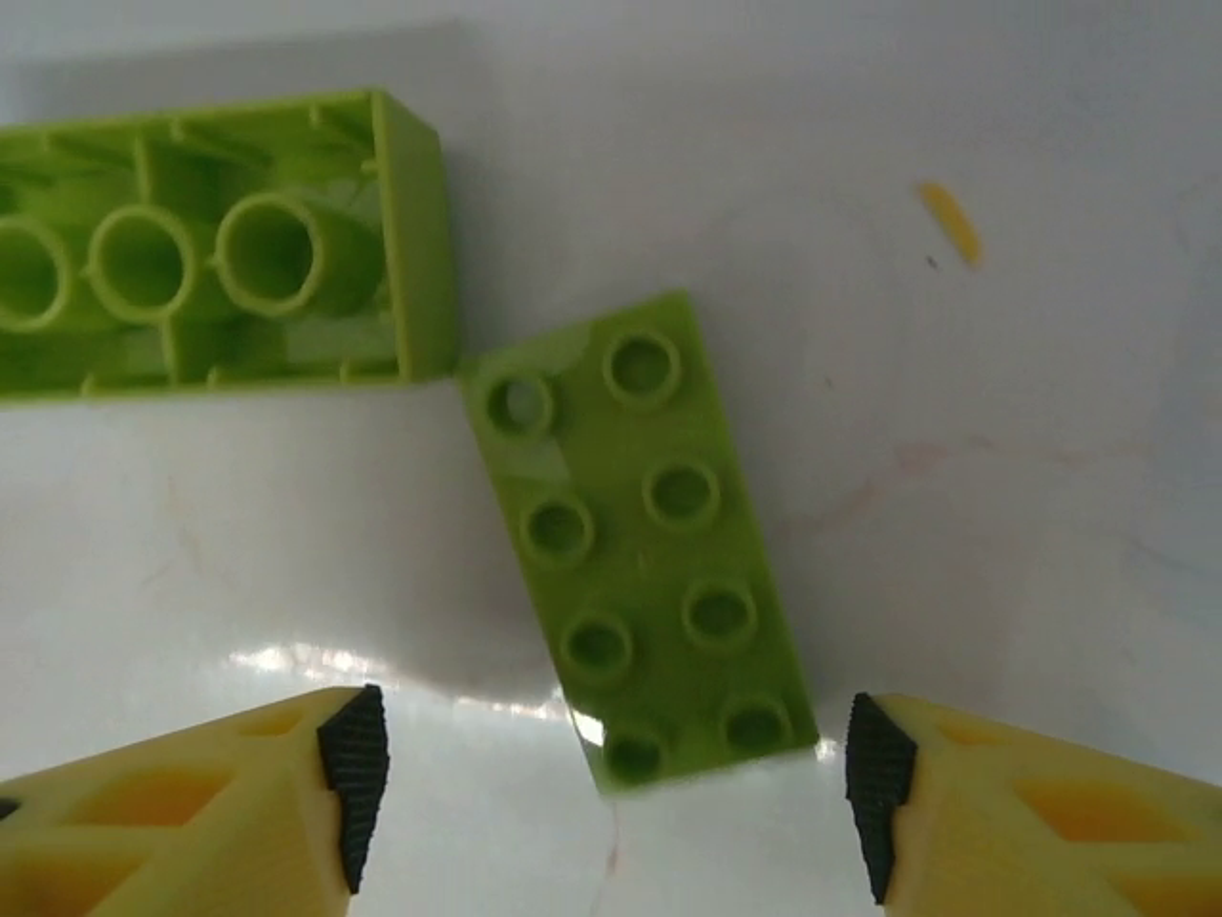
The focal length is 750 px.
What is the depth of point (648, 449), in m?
0.095
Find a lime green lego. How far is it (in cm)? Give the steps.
Pixel: (596, 419)
Endpoints: (570, 327), (703, 771)
Size in pixels = sqrt((703 - 570)^2 + (771 - 327)^2) = 463 px
Real size ≈ 6.0 cm
Distance = focal length * real size / size in pixels = 750 * 6.0 / 463 = 9.7 cm
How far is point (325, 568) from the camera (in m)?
0.113
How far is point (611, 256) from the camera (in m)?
0.100
